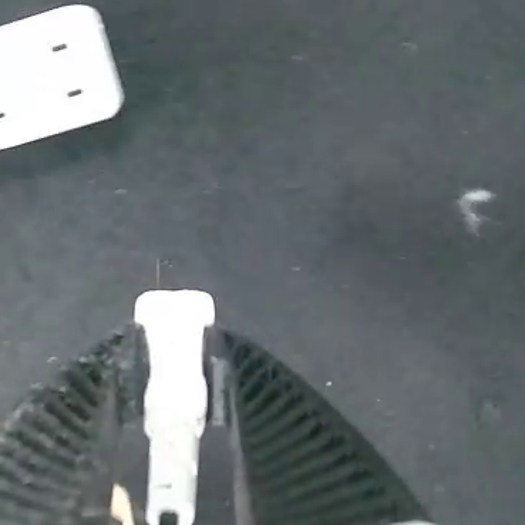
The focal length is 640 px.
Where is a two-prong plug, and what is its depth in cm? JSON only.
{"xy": [172, 357], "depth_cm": 12.9}
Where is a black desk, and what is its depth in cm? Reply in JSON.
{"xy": [446, 100], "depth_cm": 19.2}
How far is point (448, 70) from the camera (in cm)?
18.9
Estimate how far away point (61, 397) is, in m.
0.107
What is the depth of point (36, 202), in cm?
19.8
